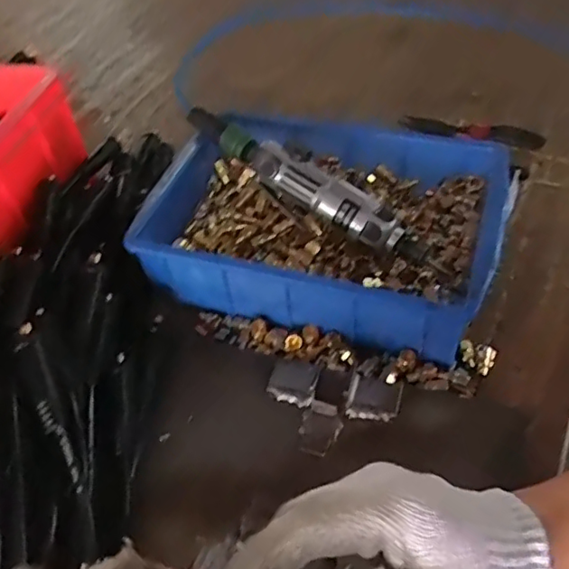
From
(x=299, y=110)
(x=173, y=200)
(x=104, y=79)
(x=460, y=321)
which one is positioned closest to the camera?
(x=460, y=321)

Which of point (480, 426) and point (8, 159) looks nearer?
point (480, 426)

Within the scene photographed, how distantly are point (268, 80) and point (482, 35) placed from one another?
1.017ft

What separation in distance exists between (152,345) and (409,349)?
0.205 meters

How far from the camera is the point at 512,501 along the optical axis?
29.6 centimetres

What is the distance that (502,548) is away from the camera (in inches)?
10.57

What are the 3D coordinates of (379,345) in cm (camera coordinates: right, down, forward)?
(7.7, 4.9, 46.1)

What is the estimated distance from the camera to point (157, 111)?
0.732 m

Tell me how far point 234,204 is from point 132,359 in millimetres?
188

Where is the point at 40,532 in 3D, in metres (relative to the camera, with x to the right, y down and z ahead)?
(-0.149, 0.151, 0.346)

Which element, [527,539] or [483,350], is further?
[483,350]

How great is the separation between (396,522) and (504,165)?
0.336 m

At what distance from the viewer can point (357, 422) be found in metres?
0.425

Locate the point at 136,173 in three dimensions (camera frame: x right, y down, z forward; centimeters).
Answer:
(-15.9, -11.9, 61.2)

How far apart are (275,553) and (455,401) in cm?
22.5

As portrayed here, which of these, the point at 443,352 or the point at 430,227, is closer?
the point at 443,352

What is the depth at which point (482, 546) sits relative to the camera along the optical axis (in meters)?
0.266

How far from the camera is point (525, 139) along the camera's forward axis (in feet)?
2.029

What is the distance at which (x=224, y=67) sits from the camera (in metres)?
0.865

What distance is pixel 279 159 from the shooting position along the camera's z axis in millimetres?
508

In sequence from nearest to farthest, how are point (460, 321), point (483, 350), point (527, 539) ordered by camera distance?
point (527, 539), point (460, 321), point (483, 350)

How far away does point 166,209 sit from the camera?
50.8 cm

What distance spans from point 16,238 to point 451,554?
17.42 inches
